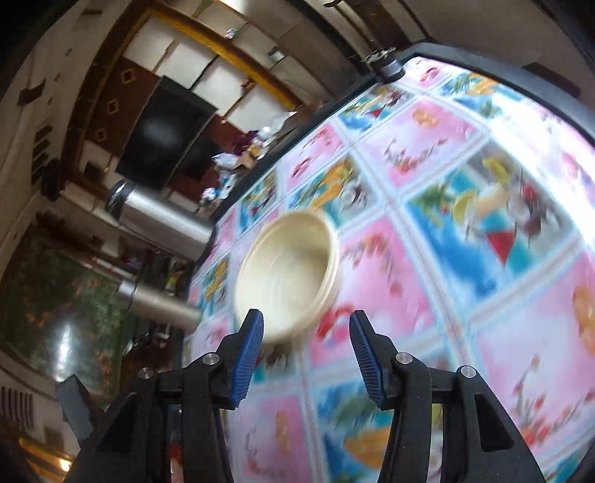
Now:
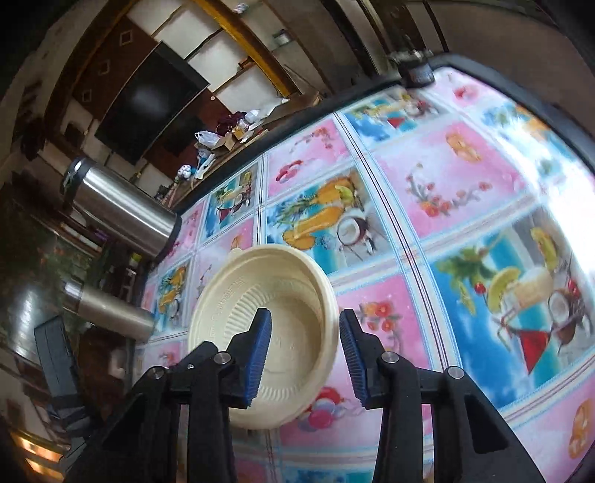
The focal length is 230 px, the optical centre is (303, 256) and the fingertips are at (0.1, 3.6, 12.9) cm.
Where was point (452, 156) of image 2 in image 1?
[417, 127]
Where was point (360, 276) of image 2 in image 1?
[358, 224]
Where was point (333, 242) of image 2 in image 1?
[337, 207]
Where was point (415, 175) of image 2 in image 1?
[391, 148]
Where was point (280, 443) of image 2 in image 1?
[312, 366]
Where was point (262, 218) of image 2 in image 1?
[285, 205]
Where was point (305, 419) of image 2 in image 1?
[329, 336]
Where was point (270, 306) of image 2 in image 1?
[296, 262]
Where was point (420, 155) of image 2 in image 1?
[395, 133]
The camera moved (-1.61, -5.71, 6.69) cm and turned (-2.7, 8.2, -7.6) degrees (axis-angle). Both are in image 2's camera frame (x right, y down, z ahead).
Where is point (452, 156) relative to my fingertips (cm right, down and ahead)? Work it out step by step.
In image 1: (417, 127)
Lens distortion: large, but it mostly cancels out here
With the camera's turn undone = (417, 127) rotated by (2.7, -8.2, 7.6) degrees = (397, 135)
Disparity in x = 397 - 452 = -55 px
Pixels from centre = 397 - 303 = 94 px
Depth = (focal length · move right - pixels from centre · move ahead) / disparity = (230 · (-1.61) - 94 · 6.69) / (-55) = (-370.3 - 628.86) / (-55) = -999.16 / (-55) = 18.2 cm
Right of the camera ≈ 15.3 cm
Down from the camera ≈ -10.2 cm
From the fingertips = (right, down, depth) - fingertips = (15.3, -10.2, 18.2) - (0.1, 3.6, 12.9) = (15.2, -13.8, 5.3) cm
If I closed now, would that point be between the fingertips? no
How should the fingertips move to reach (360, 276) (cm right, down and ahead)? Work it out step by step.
In image 1: (358, 224)
Lens distortion: small
With the camera's turn undone = (358, 224) rotated by (2.7, -8.2, 7.6) degrees = (329, 219)
Disparity in y = 219 - 276 = -57 px
Pixels from centre = 219 - 256 = -37 px
Depth = (focal length · move down - pixels from centre · move ahead) / disparity = (230 · (-5.71) - (-37) · 6.69) / (-57) = (-1313.3 - (-247.53)) / (-57) = -1065.77 / (-57) = 18.7 cm
Right of the camera ≈ 4.8 cm
Down from the camera ≈ 1.7 cm
From the fingertips = (right, down, depth) - fingertips = (4.8, 1.7, 18.7) - (0.1, 3.6, 12.9) = (4.7, -1.9, 5.8) cm
If I closed now, would that point be between the fingertips? no
